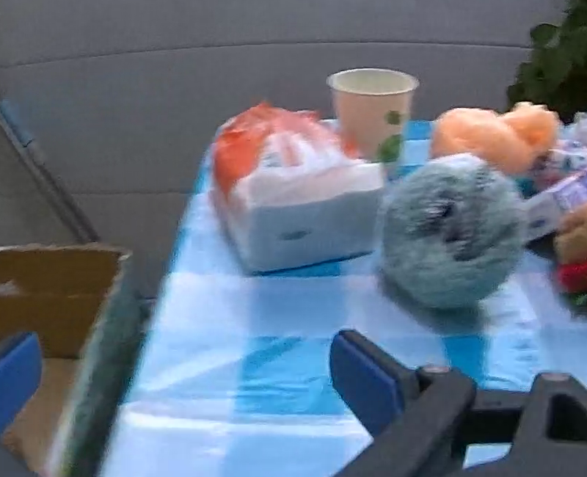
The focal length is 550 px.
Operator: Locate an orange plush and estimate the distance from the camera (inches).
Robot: (497, 133), 15.1 inches
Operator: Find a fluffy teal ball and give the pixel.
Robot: (453, 236)
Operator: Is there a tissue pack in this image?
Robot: yes
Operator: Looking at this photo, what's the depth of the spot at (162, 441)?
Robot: 9.2 inches
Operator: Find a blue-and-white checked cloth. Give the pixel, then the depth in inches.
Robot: (265, 357), 11.2 inches
